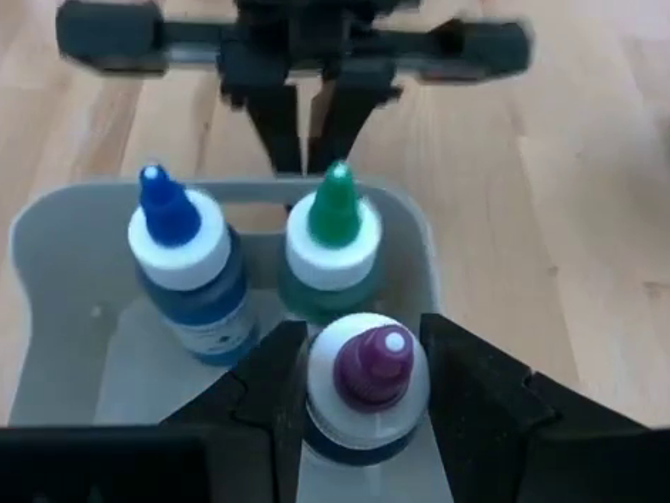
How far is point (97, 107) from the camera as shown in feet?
0.91

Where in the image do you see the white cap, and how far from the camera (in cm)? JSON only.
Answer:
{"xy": [325, 401], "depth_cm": 9.1}

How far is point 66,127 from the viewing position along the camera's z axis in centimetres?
26.8

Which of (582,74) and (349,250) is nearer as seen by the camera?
(349,250)

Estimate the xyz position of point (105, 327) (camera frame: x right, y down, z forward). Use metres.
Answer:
(-0.102, 0.033, 0.201)

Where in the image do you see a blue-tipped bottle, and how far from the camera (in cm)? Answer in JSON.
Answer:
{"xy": [188, 265], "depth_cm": 12.5}

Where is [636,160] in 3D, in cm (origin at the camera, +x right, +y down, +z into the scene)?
(18.1, -5.5, 28.3)

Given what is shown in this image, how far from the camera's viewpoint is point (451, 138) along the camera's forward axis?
281mm

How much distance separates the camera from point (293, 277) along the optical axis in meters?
0.13

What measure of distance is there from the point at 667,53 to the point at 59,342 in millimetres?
413

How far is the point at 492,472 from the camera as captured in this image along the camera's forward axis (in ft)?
0.23

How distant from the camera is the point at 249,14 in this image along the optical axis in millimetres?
170

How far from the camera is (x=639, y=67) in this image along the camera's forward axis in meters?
0.32

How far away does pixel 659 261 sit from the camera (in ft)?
0.82

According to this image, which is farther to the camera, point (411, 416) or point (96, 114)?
point (96, 114)

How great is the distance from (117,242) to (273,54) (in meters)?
0.09

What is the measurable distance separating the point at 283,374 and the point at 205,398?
0.01m

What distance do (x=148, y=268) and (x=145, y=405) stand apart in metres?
0.10

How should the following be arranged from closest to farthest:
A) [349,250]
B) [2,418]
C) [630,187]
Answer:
[349,250] < [2,418] < [630,187]
